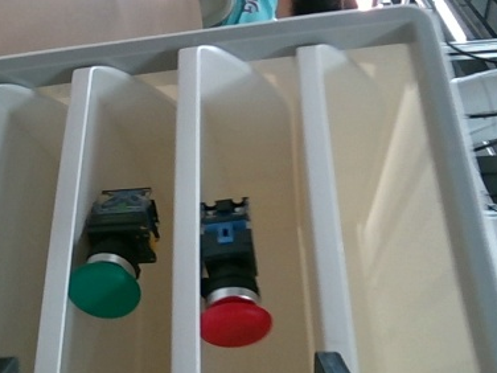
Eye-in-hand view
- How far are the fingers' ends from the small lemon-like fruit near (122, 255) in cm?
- not in view
- What distance lies between the button near (231, 281) and the tips of the gripper in cm?
- 9.5cm
